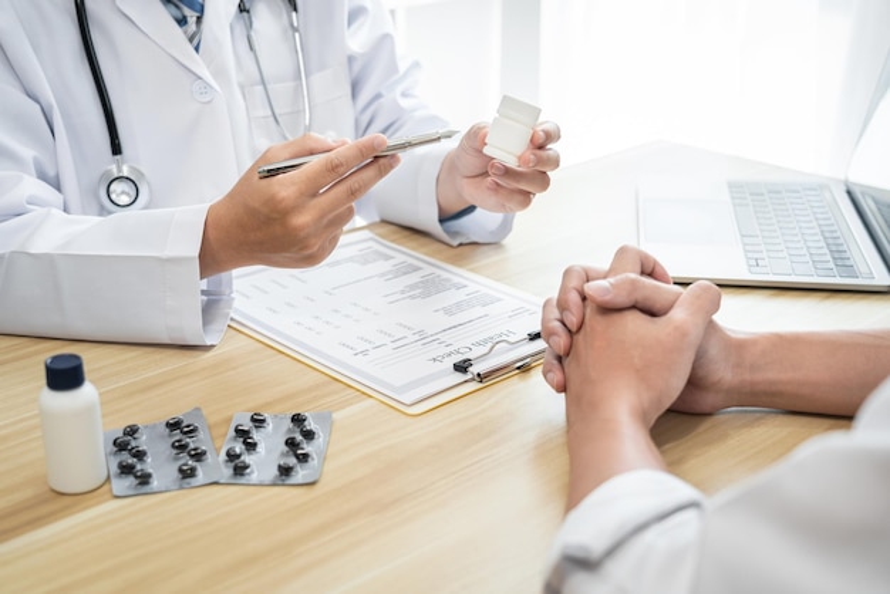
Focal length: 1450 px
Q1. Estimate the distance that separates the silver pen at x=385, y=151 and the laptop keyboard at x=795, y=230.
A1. 0.359 m

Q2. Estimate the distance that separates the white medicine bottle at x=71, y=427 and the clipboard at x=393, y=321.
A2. 0.264 m

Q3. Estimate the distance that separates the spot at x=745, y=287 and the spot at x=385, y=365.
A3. 0.293 m

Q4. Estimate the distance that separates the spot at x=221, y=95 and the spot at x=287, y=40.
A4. 0.113 m

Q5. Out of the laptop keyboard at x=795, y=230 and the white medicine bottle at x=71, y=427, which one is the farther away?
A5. the laptop keyboard

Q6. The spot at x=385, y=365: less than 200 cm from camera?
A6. yes

